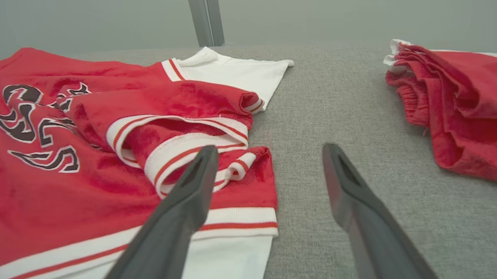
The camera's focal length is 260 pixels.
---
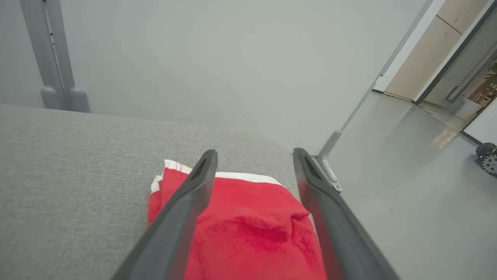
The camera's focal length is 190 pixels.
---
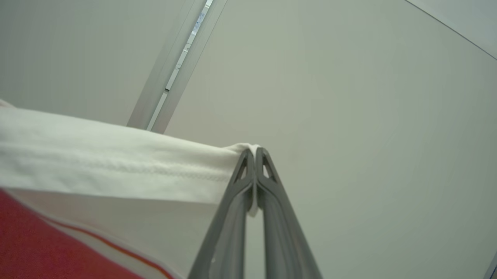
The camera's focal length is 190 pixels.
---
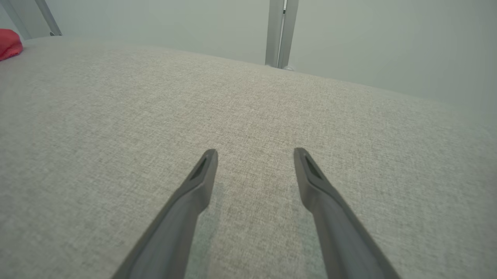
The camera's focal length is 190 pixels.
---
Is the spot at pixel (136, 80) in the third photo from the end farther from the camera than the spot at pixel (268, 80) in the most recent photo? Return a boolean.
True

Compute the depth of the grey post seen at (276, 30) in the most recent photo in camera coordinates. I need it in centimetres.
53.6

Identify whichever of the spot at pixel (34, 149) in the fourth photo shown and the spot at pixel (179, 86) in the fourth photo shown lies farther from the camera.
spot at pixel (179, 86) in the fourth photo shown

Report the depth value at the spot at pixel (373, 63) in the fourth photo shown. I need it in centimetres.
50.6

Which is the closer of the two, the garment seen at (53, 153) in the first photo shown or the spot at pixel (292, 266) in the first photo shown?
spot at pixel (292, 266) in the first photo shown

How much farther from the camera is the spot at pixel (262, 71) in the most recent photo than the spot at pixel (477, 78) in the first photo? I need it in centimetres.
11.0

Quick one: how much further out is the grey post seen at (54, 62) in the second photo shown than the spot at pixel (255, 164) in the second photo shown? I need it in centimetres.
15.9

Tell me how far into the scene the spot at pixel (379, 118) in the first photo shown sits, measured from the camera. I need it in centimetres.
22.7

